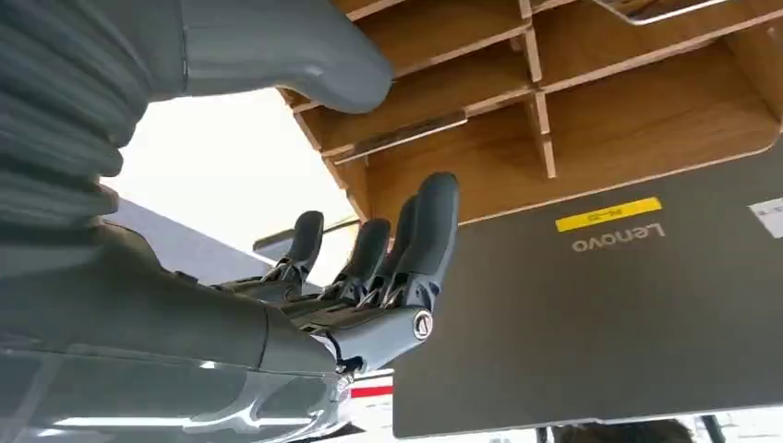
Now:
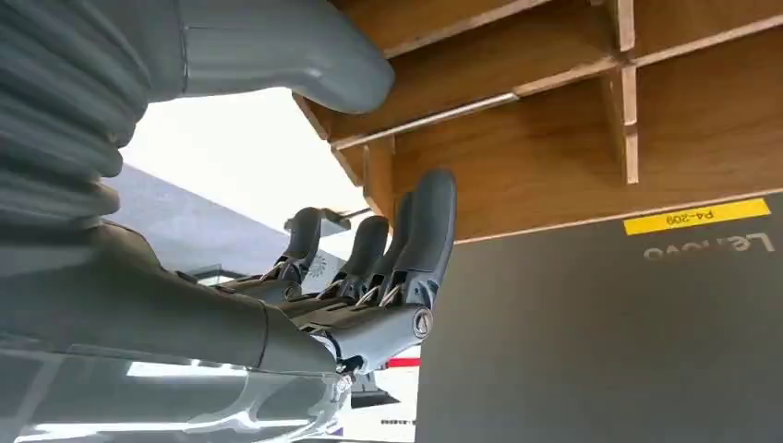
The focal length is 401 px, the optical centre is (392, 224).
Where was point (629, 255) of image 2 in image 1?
[560, 248]
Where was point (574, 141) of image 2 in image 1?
[509, 150]
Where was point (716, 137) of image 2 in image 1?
[606, 143]
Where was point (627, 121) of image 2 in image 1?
[543, 131]
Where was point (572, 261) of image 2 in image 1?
[517, 256]
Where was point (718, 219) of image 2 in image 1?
[625, 214]
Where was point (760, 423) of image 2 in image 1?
[660, 364]
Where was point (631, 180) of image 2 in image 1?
[550, 175]
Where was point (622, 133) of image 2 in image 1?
[541, 140]
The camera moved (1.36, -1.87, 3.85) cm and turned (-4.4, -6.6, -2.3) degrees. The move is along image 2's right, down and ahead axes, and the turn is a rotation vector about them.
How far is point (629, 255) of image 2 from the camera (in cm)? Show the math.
Match in image 1: (560, 248)
Lens distortion: small
Corrected for the turn = (560, 248) rotated by (4.4, 6.6, 2.3) degrees = (616, 226)
Disparity in y = 226 − 255 = -29 px
Pixels from centre = 226 − 224 = 2 px
Depth = (focal length × move down − pixels from centre × move ahead) ÷ disparity = (401 × (-1.87) − 2 × 3.85) ÷ (-29) = (-749.87 − 7.7) ÷ (-29) = -757.57 ÷ (-29) = 26.1 cm
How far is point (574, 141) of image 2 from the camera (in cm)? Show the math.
Match in image 1: (509, 150)
Lens distortion: small
Corrected for the turn = (509, 150) rotated by (4.4, 6.6, 2.3) degrees = (567, 120)
Disparity in y = 120 − 141 = -21 px
Pixels from centre = 120 − 224 = -104 px
Depth = (focal length × move down − pixels from centre × move ahead) ÷ disparity = (401 × (-1.87) − (-104) × 3.85) ÷ (-21) = (-749.87 − (-400.4)) ÷ (-21) = -349.47 ÷ (-21) = 16.6 cm
